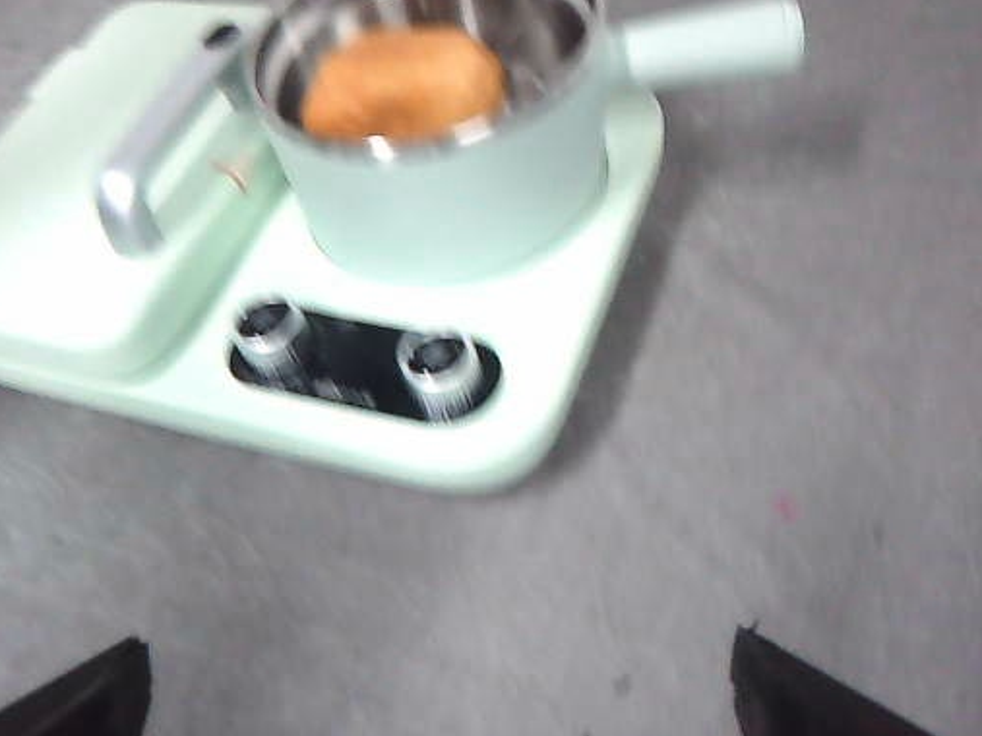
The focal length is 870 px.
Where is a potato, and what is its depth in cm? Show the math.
Position in the image: (401, 84)
Edges: (303, 104), (501, 68)
Apparent span = √((501 - 303)² + (104 - 68)²) = 201 px
Physical span ≈ 8.8 cm
Distance = focal length · physical span / apparent span = 870 · 8.8 / 201 = 38.1 cm
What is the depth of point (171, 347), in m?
0.416
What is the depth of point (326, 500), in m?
0.425
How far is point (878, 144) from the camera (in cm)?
48.0
